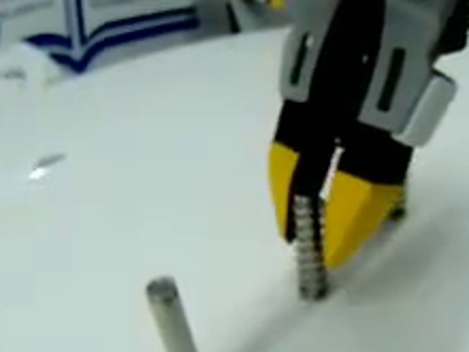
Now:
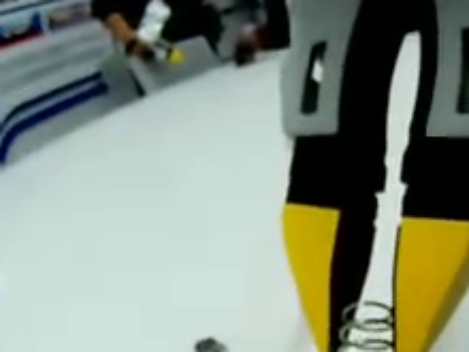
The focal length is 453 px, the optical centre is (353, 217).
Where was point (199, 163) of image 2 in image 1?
hidden
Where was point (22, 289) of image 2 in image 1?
[99, 161]
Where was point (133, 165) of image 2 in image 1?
[224, 83]
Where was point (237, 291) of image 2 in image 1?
hidden
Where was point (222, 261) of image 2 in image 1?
hidden
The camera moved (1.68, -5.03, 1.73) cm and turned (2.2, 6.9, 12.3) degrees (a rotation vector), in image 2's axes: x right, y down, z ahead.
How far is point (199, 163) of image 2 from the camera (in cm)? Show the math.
Same point in image 1: hidden, so can't triangulate
Depth ≈ 58.7 cm
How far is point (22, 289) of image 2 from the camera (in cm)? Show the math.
Same point in image 1: (99, 161)
Lens distortion: too large to triangulate
Depth ≈ 35.0 cm
